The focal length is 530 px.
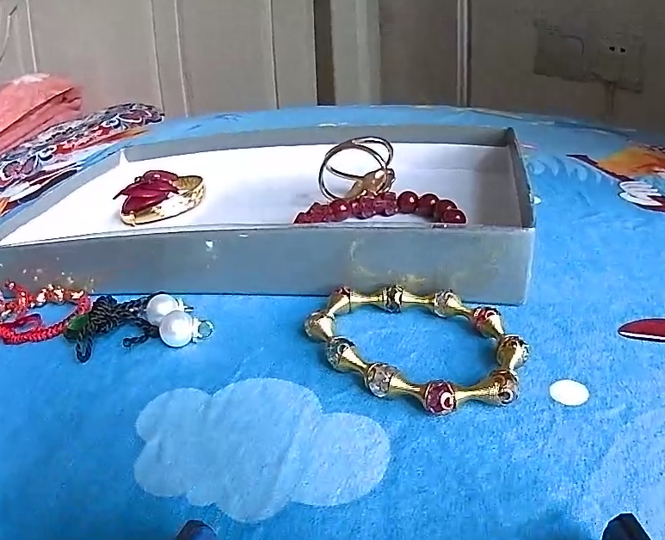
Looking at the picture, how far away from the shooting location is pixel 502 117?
516mm

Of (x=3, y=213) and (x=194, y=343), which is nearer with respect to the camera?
(x=194, y=343)

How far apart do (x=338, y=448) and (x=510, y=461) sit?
0.048m

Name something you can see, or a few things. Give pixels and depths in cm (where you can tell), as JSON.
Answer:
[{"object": "red-and-gold brooch", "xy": [162, 199], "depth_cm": 31.6}, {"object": "gold beaded bracelet", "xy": [421, 348]}, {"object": "grey tray", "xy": [255, 265], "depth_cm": 21.6}, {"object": "dark red bead bracelet", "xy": [382, 207]}]

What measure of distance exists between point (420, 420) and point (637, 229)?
19.3 cm

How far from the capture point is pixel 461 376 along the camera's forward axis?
6.49 inches

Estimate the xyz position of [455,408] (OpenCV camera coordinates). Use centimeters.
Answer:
(3.6, 4.0, 14.7)

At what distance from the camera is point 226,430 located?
0.155m

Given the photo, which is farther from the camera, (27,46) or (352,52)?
(27,46)

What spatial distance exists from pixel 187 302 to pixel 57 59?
1415 millimetres

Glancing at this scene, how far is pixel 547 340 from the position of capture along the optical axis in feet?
0.581

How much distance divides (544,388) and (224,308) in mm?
131

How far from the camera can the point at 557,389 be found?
0.154m

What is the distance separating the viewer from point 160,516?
5.01 inches

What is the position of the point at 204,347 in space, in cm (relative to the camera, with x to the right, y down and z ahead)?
(-4.9, 2.8, 19.5)

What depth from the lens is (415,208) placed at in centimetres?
27.5

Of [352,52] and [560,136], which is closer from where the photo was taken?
[560,136]

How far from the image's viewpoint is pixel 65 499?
0.135 m
